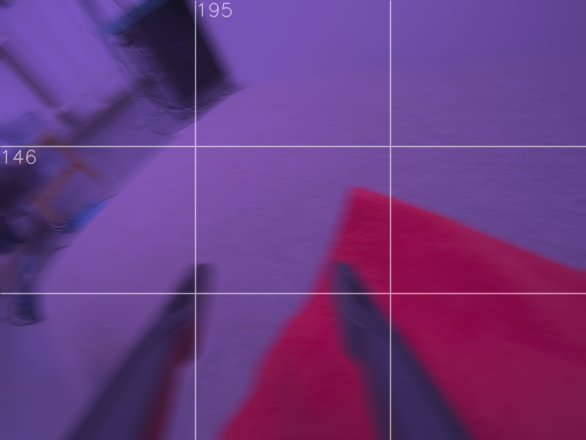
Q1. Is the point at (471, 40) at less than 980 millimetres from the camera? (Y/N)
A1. Y.

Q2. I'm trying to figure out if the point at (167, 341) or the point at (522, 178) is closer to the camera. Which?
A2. The point at (167, 341).

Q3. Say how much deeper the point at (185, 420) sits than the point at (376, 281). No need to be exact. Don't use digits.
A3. Thirty-one millimetres.

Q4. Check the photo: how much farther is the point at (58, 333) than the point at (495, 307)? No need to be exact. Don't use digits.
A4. One hundred fifty-three millimetres.

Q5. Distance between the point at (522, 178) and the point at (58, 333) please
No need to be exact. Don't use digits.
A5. Four hundred five millimetres.

